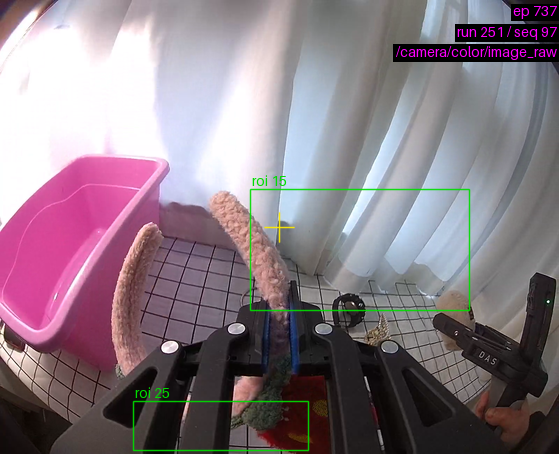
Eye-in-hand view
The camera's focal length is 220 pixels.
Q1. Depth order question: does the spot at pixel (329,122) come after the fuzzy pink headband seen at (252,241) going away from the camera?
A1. Yes

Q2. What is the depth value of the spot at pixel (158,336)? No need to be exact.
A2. 28 cm

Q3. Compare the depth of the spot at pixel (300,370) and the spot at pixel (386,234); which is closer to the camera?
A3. The spot at pixel (300,370)

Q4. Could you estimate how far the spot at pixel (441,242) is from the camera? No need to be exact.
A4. 44 cm

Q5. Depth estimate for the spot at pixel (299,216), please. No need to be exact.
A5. 42 cm

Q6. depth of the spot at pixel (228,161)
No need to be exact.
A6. 37 cm

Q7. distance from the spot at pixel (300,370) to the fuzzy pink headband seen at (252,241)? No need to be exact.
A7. 7 cm

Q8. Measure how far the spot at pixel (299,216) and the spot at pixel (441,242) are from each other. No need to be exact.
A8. 39 cm

